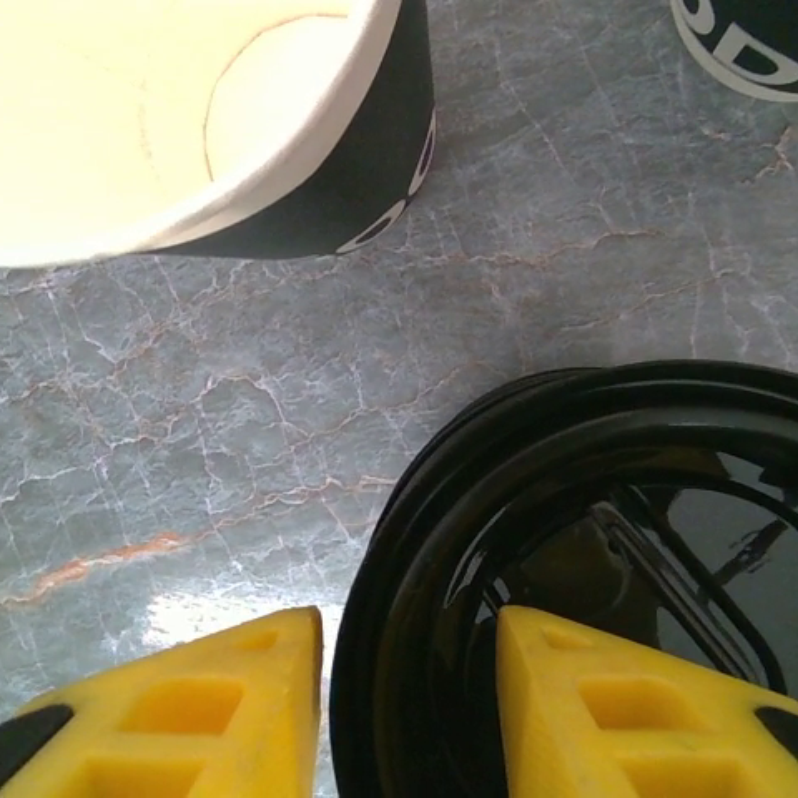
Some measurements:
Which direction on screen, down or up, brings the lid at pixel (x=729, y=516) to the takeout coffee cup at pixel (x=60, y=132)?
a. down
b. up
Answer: b
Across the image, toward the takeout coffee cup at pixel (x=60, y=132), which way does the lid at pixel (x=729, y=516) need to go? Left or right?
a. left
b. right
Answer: a
